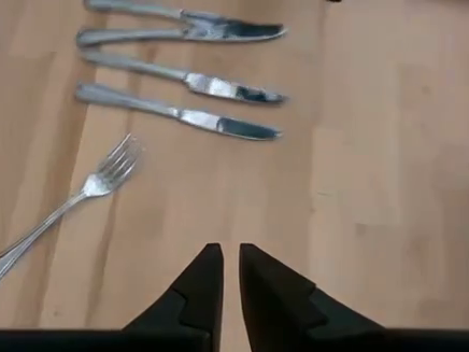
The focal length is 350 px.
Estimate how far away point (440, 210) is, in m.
0.35
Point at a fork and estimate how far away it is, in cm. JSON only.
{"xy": [114, 170], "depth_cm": 33.6}
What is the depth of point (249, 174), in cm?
34.7
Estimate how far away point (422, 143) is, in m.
0.37
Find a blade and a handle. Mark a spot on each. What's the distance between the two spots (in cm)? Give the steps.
Blade: pixel (208, 85), depth ≈ 36.7 cm
Handle: pixel (93, 93), depth ≈ 35.2 cm
Difference across the image ≈ 11.8 cm
Depth difference = 36.7 - 35.2 = 1.5 cm
Straight-line distance = √(difference across the image² + depth difference²) = √(11.8² + 1.5²) = 11.9 cm
